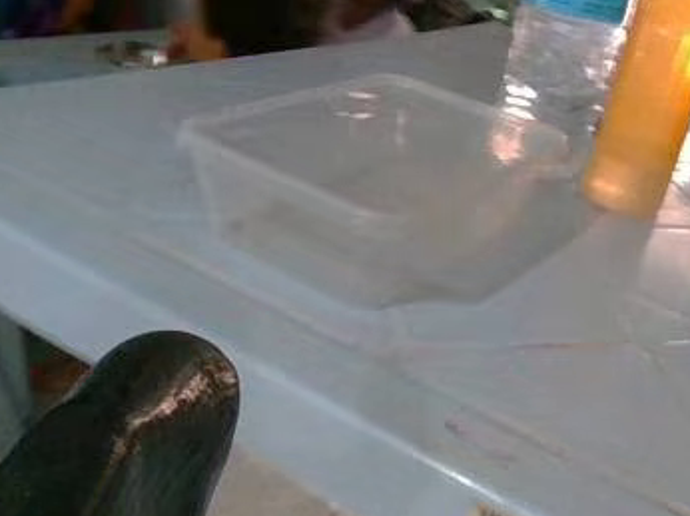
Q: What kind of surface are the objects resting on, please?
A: They are resting on a pale, bluish-grey tabletop.
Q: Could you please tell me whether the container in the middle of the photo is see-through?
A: Yes, the container is see-through.
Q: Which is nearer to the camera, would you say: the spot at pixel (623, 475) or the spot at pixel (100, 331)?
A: spot at pixel (623, 475)
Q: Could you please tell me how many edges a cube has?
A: Twelve edges
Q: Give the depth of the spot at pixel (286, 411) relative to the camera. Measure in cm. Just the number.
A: 25.6
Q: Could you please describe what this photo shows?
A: An empty, clear plastic container sits on a pale table, with a clear bottle and an orange one close together at the right. A dark, rounded gripper finger reaches in from the lower left. The background along the top is dark and blurry.
